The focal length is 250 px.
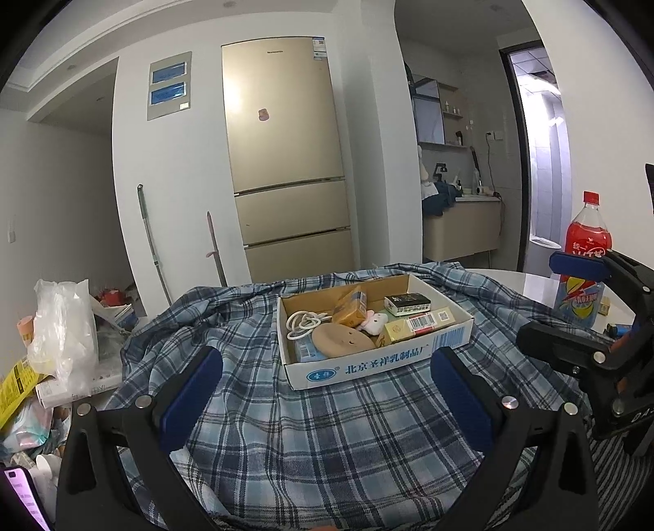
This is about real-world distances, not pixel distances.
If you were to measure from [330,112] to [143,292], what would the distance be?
1.702 metres

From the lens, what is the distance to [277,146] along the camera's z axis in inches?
39.59

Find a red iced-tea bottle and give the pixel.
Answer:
(586, 237)

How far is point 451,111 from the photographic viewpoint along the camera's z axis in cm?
160.2

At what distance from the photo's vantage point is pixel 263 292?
47.9cm

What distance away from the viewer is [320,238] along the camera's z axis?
1195mm

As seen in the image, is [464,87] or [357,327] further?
[464,87]

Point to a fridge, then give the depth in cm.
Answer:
(285,163), 104.1 cm

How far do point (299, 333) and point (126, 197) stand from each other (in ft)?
5.739

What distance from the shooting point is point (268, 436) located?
0.646 ft

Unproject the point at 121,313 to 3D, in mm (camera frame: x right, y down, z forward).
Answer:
(-444, 82, 401)

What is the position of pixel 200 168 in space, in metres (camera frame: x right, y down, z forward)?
(-0.813, -0.689, 1.361)

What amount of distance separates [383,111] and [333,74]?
0.639 meters

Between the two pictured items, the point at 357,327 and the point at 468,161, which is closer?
the point at 357,327

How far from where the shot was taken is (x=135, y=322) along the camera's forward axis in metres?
0.429

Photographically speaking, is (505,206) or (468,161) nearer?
(505,206)

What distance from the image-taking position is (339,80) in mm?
1394

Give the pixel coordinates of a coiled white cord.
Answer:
(304, 320)

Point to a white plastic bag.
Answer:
(66, 326)

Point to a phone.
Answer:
(22, 498)

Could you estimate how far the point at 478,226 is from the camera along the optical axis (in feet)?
4.938

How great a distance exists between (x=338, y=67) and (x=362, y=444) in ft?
6.643

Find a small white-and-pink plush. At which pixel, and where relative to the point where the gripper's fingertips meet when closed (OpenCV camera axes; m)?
[372, 323], offset (0.062, 0.031, 0.207)
